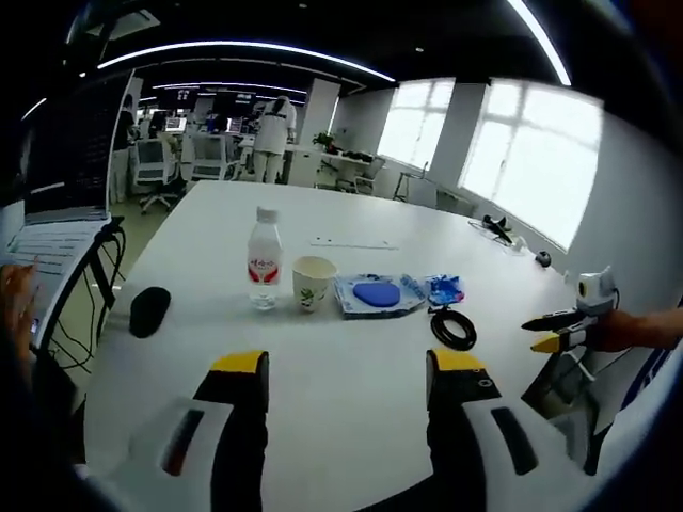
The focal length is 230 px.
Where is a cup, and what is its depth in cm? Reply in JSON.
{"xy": [314, 272], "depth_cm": 37.3}
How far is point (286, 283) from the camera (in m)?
0.437
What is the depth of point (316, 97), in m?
4.867
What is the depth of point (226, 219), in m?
0.609
